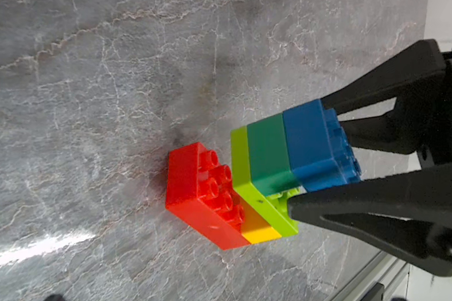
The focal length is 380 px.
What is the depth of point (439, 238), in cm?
16.7
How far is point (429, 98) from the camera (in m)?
0.19
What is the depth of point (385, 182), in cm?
15.9
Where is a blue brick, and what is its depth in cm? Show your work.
Position in the image: (320, 154)
Endpoints: (289, 158), (346, 137)
Apparent size = √((346 − 289)² + (158 − 137)²) = 61 px
Physical size ≈ 2.7 cm
Depth = focal length × physical size / apparent size = 380 × 2.7 / 61 = 16.8 cm
